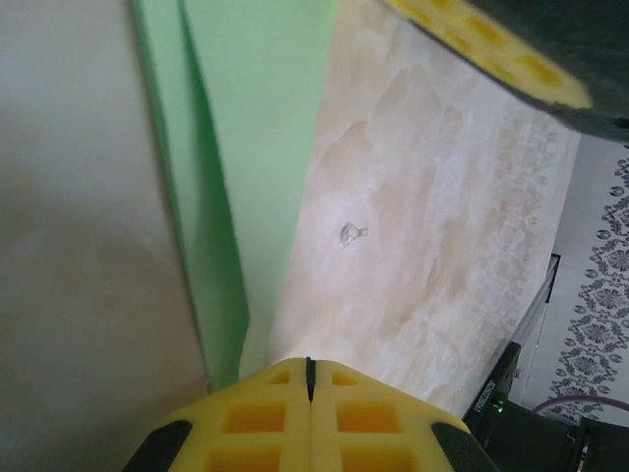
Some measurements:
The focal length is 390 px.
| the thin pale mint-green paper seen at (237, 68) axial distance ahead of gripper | 5 millimetres |
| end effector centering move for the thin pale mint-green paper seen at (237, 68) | Left 13 millimetres, up 69 millimetres |
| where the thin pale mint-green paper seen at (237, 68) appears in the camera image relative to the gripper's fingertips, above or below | Above |
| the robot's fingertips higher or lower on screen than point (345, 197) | Lower |
